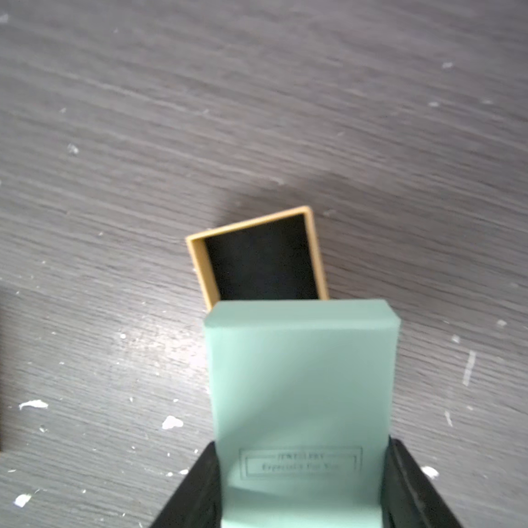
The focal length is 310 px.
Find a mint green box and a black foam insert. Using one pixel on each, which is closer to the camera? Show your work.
Mint green box: at (284, 446), depth ≈ 8.1 cm
Black foam insert: at (260, 257), depth ≈ 14.1 cm
Comparison: 8.1 < 14.1
Answer: mint green box
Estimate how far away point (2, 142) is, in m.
0.141
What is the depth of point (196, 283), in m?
0.149
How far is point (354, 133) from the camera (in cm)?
13.2
